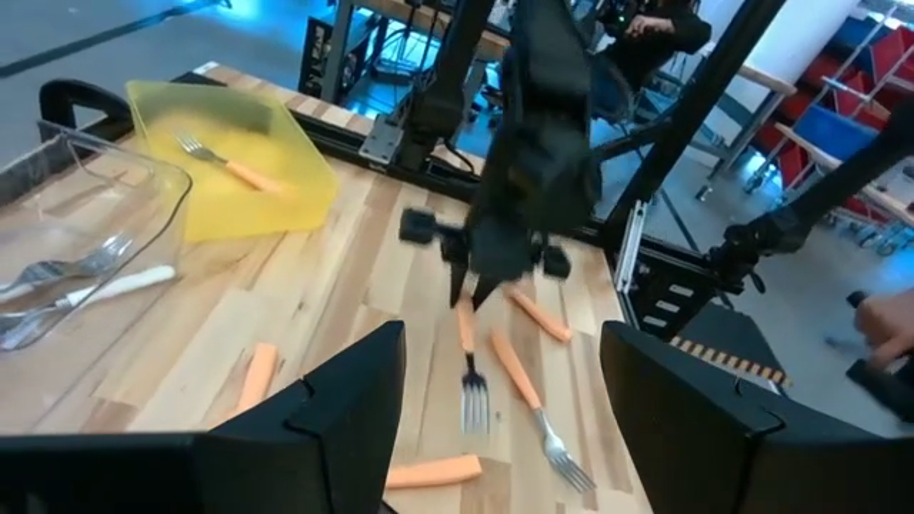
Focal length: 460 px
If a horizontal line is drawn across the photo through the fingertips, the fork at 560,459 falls below it.
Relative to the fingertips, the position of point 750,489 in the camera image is lower.
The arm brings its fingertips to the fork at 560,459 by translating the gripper 3 in right, 11 in down and 10 in forward.
